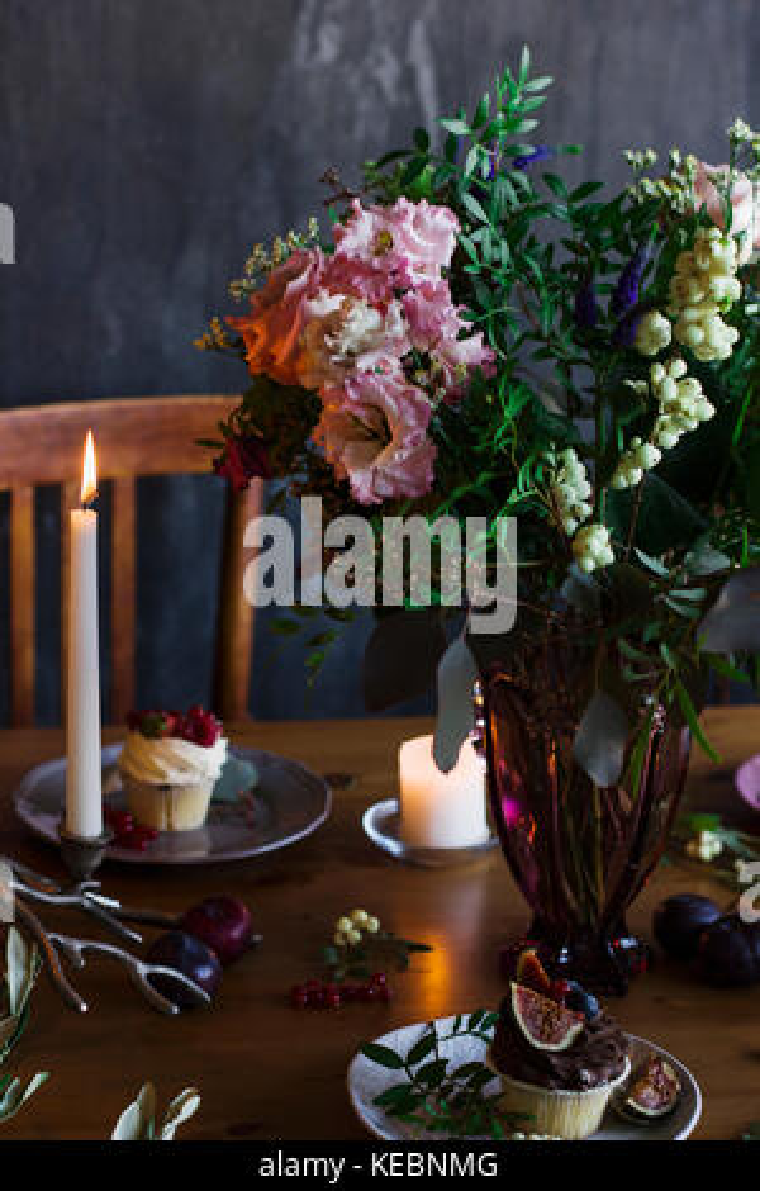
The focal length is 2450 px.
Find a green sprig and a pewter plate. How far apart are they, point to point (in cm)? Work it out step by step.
Green sprig: at (444, 1083), depth ≈ 131.2 cm
Pewter plate: at (477, 1052), depth ≈ 134.0 cm
Gap across the image ≈ 2.2 cm
Depth gap = 134.0 − 131.2 = 2.8 cm
Total distance = √(gap across the image² + depth gap²) = √(2.2² + 2.8²) = 3.6 cm
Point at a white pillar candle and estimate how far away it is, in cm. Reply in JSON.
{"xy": [82, 665], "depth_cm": 130.1}
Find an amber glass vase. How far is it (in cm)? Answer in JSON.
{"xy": [576, 814], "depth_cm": 141.9}
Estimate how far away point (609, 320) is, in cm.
133.5
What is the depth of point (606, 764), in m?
1.330
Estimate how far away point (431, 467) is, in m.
1.311
